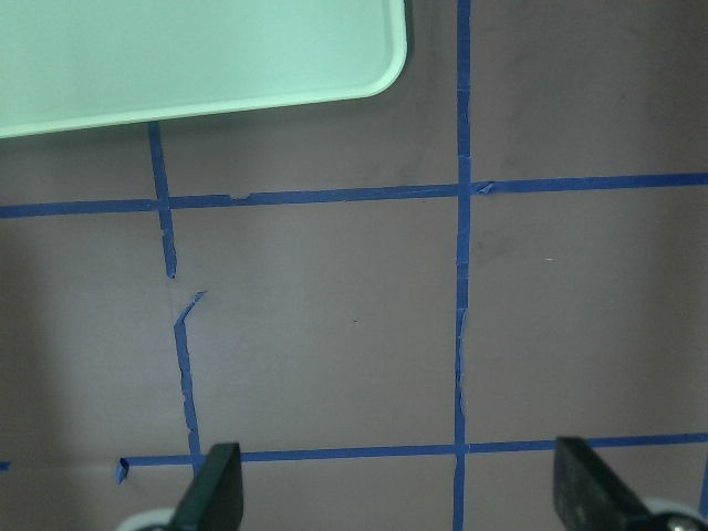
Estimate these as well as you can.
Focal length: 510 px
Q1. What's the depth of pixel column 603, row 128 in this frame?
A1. It's roughly 40.4 cm from the lens.

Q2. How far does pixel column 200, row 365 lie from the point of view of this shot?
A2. About 45.2 cm.

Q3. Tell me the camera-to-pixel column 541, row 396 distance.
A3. Close to 46.3 cm.

